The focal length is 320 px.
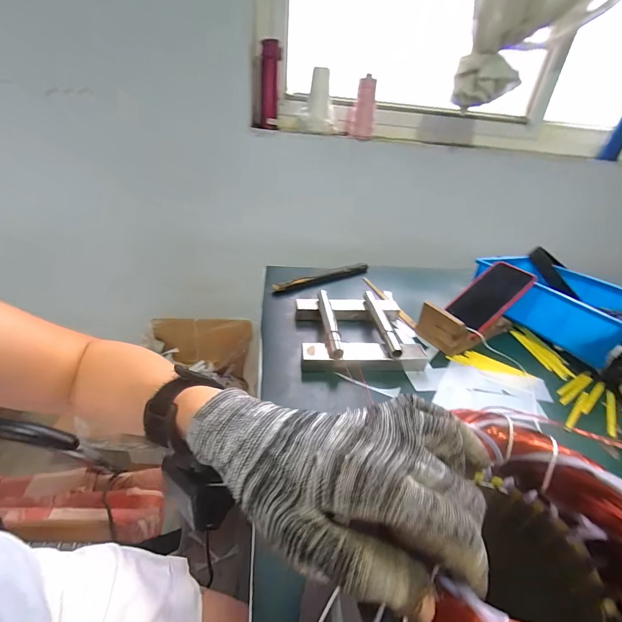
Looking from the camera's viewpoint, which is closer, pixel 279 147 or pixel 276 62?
pixel 276 62

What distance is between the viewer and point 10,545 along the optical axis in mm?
331

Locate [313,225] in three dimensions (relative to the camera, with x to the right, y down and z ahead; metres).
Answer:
(0.014, -0.437, 1.647)

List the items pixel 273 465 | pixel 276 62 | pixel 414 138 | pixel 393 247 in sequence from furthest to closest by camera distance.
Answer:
pixel 393 247, pixel 414 138, pixel 276 62, pixel 273 465

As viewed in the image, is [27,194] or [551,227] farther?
[551,227]

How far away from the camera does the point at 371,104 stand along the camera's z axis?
96.2 centimetres

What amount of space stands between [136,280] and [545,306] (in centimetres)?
122.1

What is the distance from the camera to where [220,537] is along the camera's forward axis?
0.867 m

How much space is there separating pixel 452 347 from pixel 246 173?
1.148 meters

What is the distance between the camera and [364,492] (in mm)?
132

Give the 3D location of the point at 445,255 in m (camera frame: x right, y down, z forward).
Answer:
(0.755, -0.309, 1.796)

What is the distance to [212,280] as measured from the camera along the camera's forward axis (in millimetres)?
1126

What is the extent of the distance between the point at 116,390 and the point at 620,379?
0.679 m

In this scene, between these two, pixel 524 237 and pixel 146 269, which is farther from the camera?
pixel 524 237

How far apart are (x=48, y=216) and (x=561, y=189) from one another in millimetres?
2036

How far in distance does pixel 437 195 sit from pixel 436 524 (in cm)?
156.2

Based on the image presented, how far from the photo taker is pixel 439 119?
1090 mm

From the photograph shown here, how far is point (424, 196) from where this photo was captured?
1469 millimetres

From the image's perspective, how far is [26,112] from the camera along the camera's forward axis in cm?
102.3

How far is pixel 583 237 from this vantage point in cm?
146.0

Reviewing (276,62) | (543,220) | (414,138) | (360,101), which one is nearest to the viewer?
(276,62)

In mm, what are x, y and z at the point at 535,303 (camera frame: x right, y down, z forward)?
(403, -14, 576)

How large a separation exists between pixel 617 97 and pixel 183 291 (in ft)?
5.340
